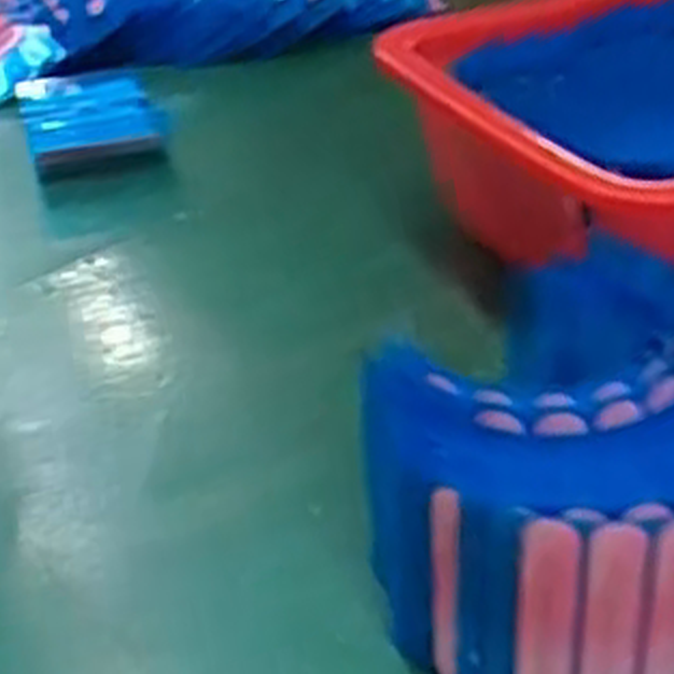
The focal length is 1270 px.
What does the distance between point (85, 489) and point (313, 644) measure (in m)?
0.08

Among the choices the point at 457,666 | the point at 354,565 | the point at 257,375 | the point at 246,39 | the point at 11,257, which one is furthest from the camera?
the point at 246,39

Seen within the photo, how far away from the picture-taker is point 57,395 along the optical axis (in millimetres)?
365

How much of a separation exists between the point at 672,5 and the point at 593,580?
29.1 centimetres

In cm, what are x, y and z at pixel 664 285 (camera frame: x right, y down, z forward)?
(7.3, -1.1, 28.6)

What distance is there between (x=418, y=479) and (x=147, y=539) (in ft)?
0.32

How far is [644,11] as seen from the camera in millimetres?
458

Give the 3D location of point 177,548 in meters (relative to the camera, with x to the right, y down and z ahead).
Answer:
(-0.039, 0.052, 0.308)

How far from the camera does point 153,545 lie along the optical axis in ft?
1.02

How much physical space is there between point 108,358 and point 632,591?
0.19m

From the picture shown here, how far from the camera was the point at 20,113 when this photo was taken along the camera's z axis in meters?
0.56

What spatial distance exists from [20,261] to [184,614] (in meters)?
0.19

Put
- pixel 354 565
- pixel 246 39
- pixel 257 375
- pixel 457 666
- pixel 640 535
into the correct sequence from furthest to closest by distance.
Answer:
pixel 246 39 > pixel 257 375 > pixel 354 565 > pixel 457 666 > pixel 640 535

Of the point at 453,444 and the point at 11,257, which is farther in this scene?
the point at 11,257

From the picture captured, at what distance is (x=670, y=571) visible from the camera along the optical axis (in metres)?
0.23

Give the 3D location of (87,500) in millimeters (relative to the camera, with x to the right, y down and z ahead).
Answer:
(-65, 43, 326)

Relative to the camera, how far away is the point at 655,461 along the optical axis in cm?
24.3

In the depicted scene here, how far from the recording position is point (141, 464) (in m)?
0.34

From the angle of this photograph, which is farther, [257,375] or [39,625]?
[257,375]

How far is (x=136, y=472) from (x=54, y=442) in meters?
0.03

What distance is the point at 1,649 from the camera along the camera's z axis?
0.912 feet

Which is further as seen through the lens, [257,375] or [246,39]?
[246,39]

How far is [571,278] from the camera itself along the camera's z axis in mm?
304
